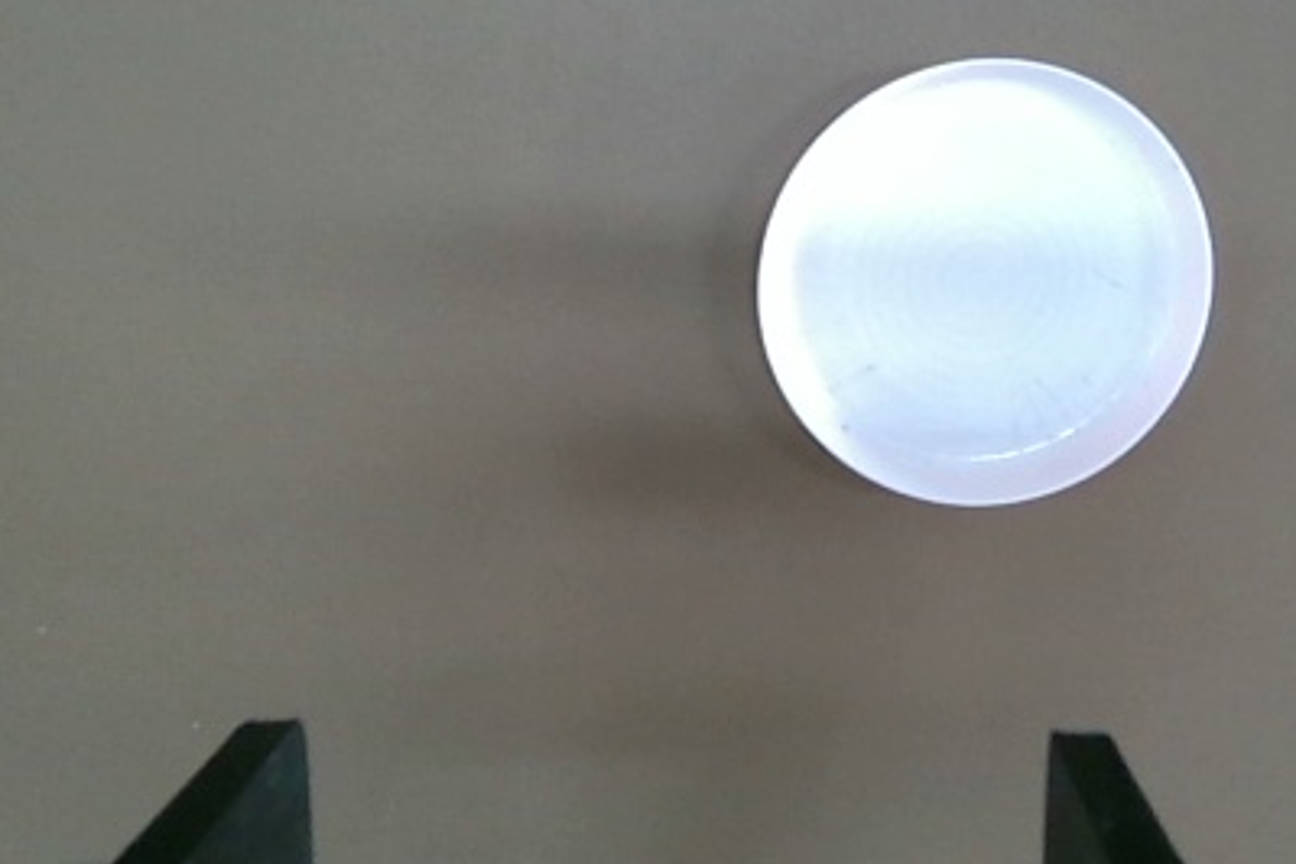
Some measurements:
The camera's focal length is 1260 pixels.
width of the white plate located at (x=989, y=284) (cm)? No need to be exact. 19 centimeters, roughly.
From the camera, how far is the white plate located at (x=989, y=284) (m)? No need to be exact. It's about 0.52 meters away.
